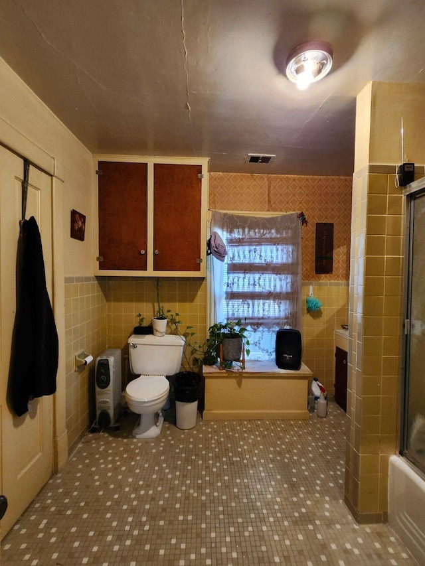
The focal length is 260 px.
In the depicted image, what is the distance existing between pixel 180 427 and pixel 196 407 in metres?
0.21

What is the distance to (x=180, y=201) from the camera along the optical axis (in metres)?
2.36

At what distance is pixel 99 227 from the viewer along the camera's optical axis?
2342 mm

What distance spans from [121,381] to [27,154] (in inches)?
79.4

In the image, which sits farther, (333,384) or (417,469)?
(333,384)

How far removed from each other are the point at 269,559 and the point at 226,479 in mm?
511

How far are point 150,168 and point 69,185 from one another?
701mm

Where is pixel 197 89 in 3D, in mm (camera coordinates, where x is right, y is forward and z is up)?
(-81, 1427, 1045)

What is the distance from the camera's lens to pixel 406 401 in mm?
1414

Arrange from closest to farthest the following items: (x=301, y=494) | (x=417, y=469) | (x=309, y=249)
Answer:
(x=417, y=469), (x=301, y=494), (x=309, y=249)

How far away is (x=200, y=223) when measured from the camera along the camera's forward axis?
2.38 m

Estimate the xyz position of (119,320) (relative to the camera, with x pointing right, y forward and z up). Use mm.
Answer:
(-949, 2684, -378)

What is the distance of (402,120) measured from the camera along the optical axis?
54.1 inches

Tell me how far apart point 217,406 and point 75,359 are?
1.29m

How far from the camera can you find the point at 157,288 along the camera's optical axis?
2.69 meters

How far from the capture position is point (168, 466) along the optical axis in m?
1.83

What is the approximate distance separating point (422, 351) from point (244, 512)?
1305mm

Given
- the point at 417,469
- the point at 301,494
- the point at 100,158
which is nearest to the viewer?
the point at 417,469

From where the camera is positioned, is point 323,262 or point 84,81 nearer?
point 84,81

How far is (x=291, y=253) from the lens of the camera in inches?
106

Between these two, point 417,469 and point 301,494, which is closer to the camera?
point 417,469

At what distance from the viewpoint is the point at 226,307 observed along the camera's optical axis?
2705mm

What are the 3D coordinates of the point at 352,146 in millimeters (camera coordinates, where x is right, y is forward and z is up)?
(1077, 2033, 1049)
